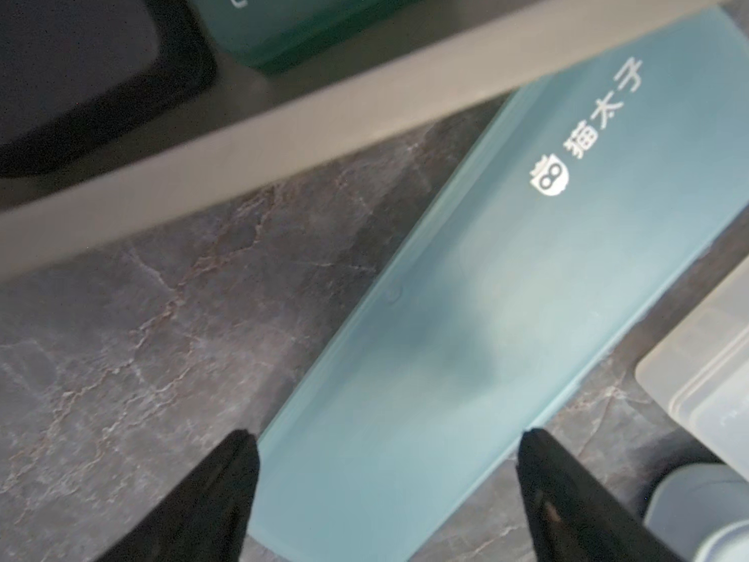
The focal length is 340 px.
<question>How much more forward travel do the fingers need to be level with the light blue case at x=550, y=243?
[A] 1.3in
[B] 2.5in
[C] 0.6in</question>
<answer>[A]</answer>
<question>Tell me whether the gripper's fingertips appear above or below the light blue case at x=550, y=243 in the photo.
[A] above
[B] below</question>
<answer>[B]</answer>
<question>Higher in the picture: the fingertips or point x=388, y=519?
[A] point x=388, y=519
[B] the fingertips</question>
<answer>[B]</answer>
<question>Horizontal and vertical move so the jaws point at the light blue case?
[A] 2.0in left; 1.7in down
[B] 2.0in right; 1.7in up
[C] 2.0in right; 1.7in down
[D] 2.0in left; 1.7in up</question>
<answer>[B]</answer>
